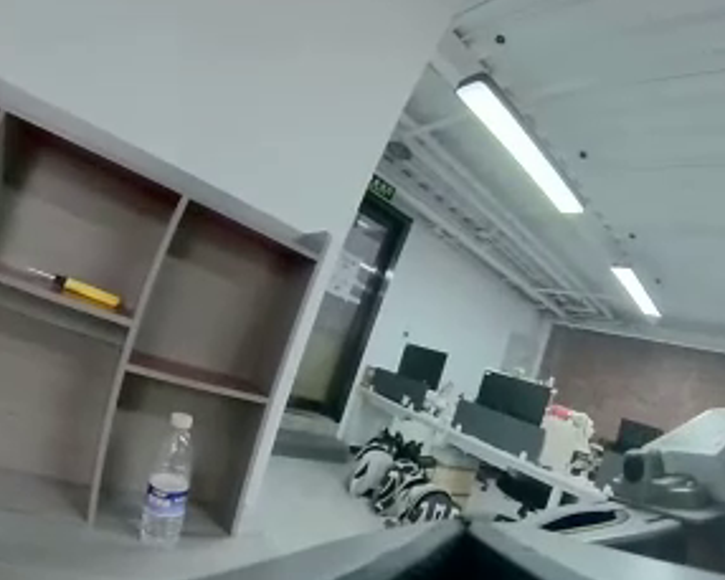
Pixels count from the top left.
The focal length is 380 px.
(1) Find the depth of the point at x=538, y=350.
Solution: approx. 4.67 m
(2) In terms of distance to the camera, which is greater: the point at x=505, y=170 or the point at x=140, y=512?
Solution: the point at x=505, y=170
(3) What's farther from the viewpoint: the point at x=257, y=419 or the point at x=703, y=368?
Solution: the point at x=703, y=368
(4) What is the depth value of the point at x=396, y=310?
Solution: approx. 3.94 m
(5) How far into the scene is the point at x=688, y=365, counting from the camera?
Solution: approx. 3.30 m
